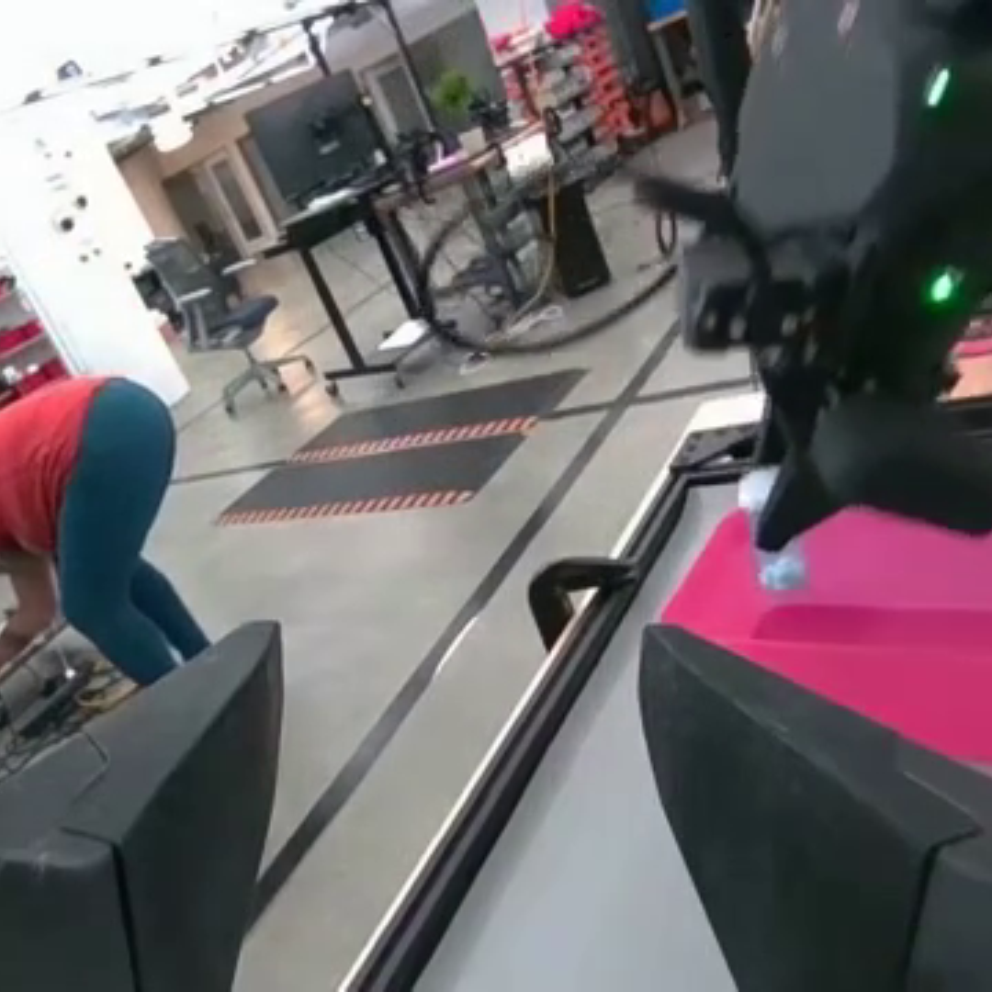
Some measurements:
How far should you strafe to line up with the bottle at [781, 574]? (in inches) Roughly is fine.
right 8 inches
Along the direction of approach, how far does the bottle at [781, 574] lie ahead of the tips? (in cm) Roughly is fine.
36 centimetres
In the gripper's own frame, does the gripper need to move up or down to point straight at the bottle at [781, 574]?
down
